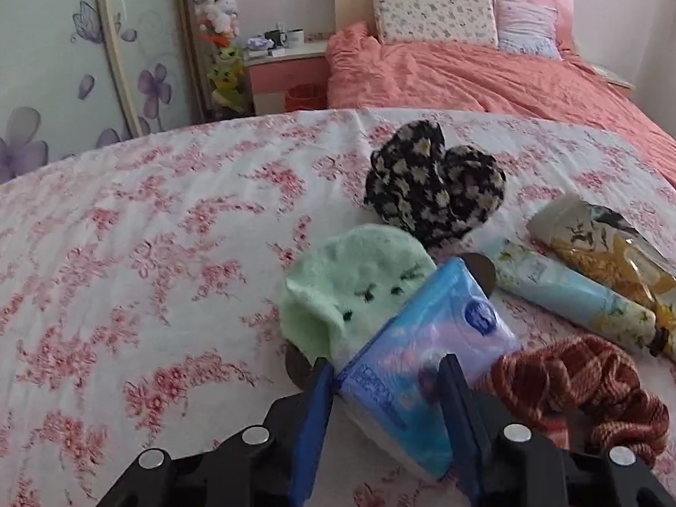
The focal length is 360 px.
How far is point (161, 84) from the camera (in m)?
1.336
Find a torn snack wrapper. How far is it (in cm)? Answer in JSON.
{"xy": [633, 272], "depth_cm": 17.8}
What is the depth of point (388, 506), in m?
0.116
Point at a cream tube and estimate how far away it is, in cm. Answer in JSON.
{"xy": [575, 301], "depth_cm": 16.7}
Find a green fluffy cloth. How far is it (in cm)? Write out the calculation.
Pixel: (343, 289)
Opposite edges: (289, 343), (402, 230)
Size in the image = √((402 − 289)² + (343 − 230)²) = 160 px
Physical size ≈ 6.7 cm
Depth = focal length × physical size ÷ size in the image = 360 × 6.7 ÷ 160 = 15.1 cm
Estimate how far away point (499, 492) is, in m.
0.063
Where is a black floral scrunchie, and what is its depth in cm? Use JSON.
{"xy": [436, 184], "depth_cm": 16.9}
